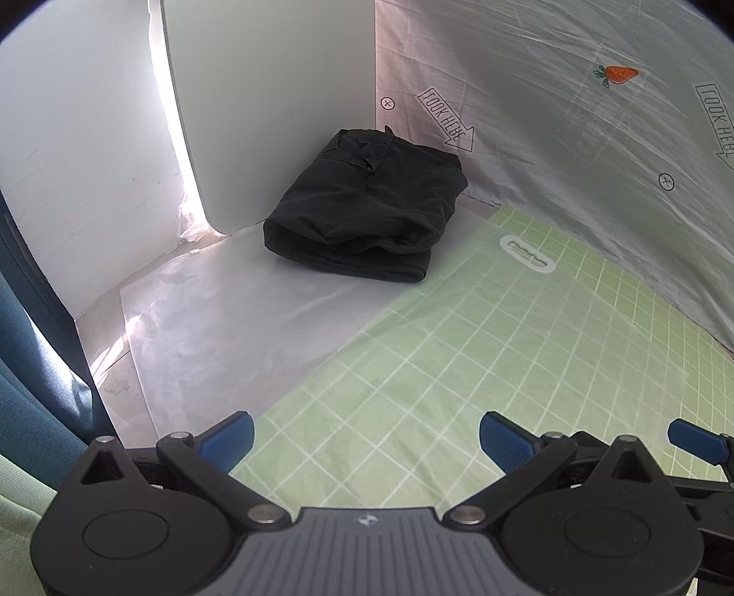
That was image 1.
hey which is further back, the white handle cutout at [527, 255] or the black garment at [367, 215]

The white handle cutout

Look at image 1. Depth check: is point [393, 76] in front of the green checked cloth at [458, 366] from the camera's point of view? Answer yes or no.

No

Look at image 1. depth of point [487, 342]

14.8 inches

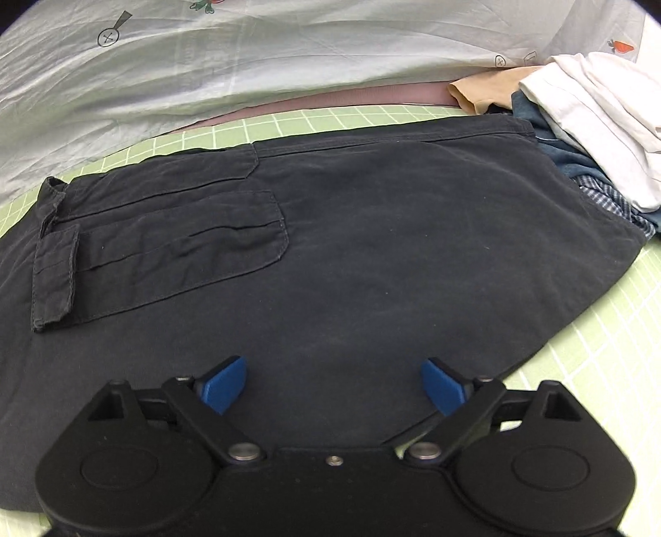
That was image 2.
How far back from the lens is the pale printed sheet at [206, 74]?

11.4 inches

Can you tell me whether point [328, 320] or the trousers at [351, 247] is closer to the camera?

Point [328, 320]

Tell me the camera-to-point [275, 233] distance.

7.9 inches

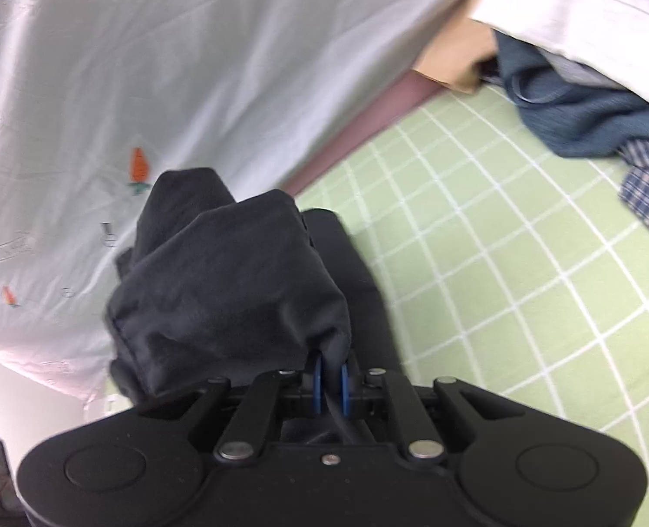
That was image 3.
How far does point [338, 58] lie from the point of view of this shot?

12.5 inches

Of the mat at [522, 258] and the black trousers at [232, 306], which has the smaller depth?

The black trousers

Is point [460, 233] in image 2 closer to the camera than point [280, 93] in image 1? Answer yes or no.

Yes

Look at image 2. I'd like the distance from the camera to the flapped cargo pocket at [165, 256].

6.9 inches

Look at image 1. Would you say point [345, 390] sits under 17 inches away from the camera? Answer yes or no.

Yes

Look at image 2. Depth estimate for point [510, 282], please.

7.7 inches

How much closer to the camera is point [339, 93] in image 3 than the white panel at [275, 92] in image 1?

2.7 inches

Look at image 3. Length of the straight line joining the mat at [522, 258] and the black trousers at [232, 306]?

7.0 inches

